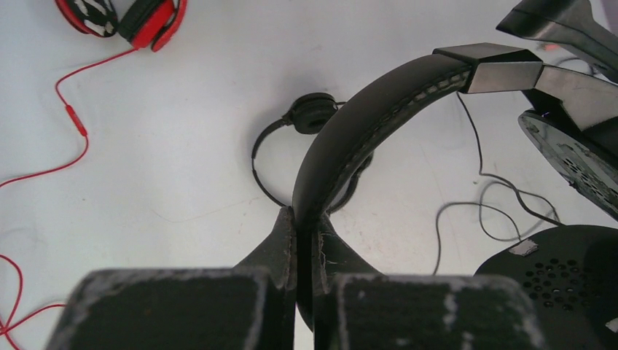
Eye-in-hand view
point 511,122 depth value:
55.0 cm
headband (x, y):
379,102
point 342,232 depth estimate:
48.6 cm
